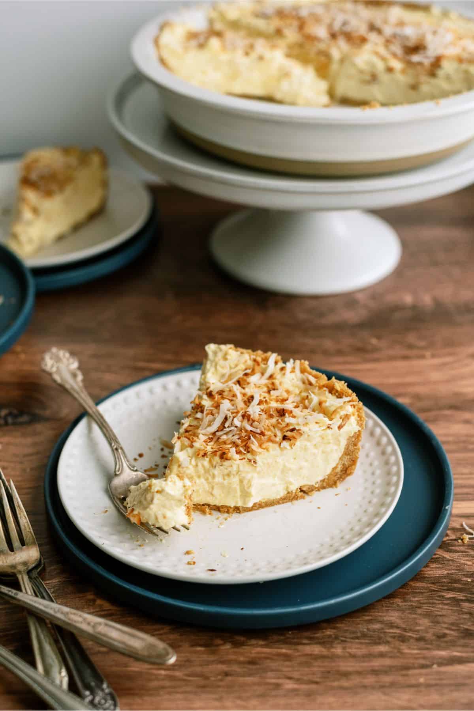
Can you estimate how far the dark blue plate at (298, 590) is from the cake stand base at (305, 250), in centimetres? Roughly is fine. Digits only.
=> 33
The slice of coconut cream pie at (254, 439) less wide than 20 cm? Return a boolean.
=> true
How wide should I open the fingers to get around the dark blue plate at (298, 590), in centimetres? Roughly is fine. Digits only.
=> 18
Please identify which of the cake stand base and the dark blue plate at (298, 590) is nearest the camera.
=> dark blue plate
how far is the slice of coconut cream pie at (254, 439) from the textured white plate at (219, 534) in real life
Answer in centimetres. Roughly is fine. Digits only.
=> 5
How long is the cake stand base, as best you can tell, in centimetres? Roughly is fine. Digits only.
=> 14
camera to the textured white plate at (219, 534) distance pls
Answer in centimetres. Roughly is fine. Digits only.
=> 55
